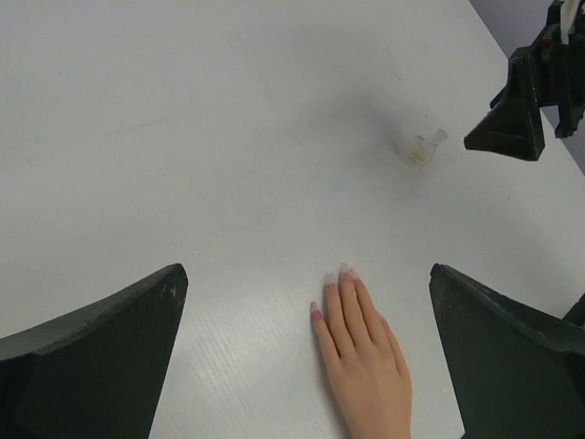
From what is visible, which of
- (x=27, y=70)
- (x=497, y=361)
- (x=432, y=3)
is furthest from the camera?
(x=432, y=3)

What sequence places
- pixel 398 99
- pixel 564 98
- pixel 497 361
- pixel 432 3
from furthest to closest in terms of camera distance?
pixel 432 3
pixel 398 99
pixel 564 98
pixel 497 361

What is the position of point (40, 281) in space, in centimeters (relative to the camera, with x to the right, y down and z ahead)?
(-20.2, 5.0, 33.6)

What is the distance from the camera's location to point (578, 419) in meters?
0.07

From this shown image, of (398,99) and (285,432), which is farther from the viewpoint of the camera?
(398,99)

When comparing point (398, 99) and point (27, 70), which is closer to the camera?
point (27, 70)

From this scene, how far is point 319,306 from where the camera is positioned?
1.376 feet

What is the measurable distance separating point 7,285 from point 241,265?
7.41 inches

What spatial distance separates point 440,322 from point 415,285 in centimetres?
35.8

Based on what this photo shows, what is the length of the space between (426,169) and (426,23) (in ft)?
0.94

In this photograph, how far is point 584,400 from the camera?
6.4cm

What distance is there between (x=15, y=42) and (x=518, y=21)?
790 mm

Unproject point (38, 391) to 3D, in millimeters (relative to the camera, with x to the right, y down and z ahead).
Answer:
(-43, 29, 71)

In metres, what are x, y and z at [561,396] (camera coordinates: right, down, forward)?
(0.048, 0.032, 0.070)

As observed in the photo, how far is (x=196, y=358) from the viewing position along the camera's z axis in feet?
1.18

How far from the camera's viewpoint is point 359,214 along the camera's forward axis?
48.1 centimetres

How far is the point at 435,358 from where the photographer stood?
1.480ft

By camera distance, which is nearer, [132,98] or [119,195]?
[119,195]

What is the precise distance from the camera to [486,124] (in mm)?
388

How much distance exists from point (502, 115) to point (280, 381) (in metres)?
0.32

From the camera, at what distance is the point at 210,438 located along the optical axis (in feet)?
1.12

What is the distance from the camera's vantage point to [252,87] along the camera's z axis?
1.595ft

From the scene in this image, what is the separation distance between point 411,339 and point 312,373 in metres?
0.13
